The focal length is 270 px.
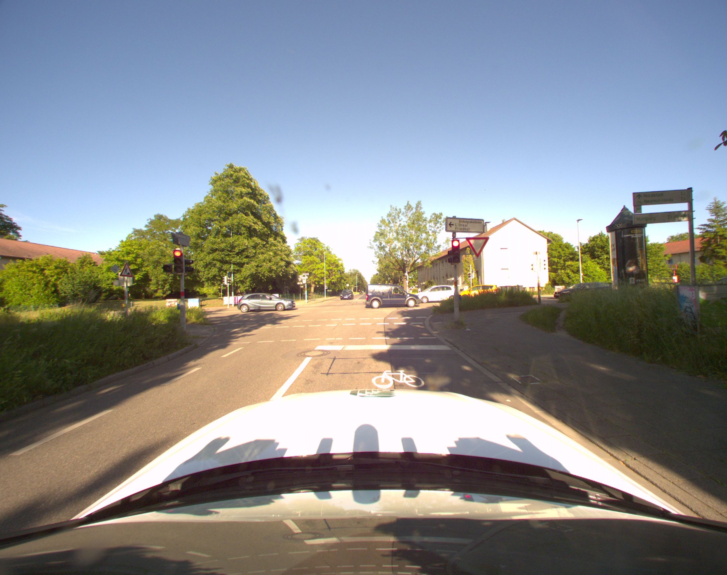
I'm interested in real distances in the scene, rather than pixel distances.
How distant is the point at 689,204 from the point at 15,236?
82413 mm

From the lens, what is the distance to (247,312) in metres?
21.1

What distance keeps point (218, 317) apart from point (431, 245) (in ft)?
84.6

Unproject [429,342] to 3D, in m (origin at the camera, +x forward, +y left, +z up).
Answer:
(7.44, -1.67, -1.54)

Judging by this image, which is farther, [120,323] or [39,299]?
[39,299]

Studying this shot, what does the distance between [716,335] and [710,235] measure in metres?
52.5

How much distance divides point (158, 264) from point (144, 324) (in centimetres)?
2699

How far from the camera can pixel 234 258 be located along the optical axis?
98.2ft

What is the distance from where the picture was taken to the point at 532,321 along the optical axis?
890 centimetres

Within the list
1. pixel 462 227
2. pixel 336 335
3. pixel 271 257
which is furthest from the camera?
pixel 271 257

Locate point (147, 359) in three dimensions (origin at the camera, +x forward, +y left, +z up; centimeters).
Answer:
(614, 501, -164)

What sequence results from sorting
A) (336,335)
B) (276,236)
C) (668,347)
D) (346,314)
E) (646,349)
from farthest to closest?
(276,236) > (346,314) > (336,335) > (646,349) > (668,347)

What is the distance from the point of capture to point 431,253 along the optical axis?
38062mm

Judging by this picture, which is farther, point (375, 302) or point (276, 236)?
point (276, 236)

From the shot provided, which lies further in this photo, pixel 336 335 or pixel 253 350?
pixel 336 335

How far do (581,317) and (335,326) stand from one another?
7869 mm

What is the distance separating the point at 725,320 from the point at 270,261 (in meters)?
33.9

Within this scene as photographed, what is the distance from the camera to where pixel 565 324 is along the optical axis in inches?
286

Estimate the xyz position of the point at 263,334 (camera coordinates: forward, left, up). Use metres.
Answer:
(9.66, 3.74, -1.71)

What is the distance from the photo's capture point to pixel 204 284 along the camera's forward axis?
31421mm

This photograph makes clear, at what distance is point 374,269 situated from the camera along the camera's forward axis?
73.8 m

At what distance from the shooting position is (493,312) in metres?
11.9

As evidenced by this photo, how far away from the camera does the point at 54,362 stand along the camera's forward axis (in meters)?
4.17
